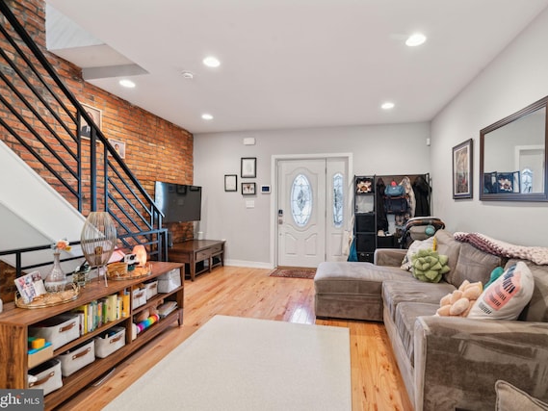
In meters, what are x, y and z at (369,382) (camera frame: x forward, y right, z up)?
(1.81, 0.66, -1.22)

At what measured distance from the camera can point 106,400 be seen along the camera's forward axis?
5.56ft

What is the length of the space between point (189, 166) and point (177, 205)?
3.41 feet

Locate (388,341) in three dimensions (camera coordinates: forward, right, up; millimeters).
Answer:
(2339, 1021, -1204)

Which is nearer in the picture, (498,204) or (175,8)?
(175,8)

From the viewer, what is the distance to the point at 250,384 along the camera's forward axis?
1788 mm

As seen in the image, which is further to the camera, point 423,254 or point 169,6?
point 423,254

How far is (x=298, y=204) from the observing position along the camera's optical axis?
4.90 metres

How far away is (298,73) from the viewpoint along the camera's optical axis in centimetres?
276

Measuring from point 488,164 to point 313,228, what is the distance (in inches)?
111

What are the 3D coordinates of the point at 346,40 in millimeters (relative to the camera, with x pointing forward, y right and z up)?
(2172, 595, 1347)

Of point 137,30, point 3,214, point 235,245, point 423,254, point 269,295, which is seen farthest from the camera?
point 235,245

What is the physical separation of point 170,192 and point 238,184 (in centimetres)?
124

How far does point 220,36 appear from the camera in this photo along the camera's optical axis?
7.08 ft

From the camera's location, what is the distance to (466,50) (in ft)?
7.41

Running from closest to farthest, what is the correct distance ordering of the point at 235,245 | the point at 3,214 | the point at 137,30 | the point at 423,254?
1. the point at 3,214
2. the point at 137,30
3. the point at 423,254
4. the point at 235,245

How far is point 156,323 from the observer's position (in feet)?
7.96

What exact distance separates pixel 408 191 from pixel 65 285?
4.26m

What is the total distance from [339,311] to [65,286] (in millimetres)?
2304

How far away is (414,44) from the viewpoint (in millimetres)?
2191

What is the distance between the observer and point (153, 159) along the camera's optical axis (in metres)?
4.23

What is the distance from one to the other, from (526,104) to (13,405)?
3.71 meters

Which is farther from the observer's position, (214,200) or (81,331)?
(214,200)
